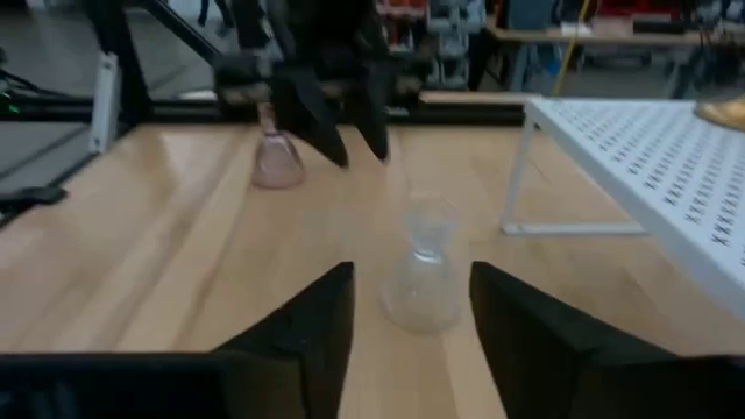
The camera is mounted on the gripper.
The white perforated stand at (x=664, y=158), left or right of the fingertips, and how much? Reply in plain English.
The lateral move that lines the hand up with the white perforated stand at (x=664, y=158) is 17.0 centimetres to the right.
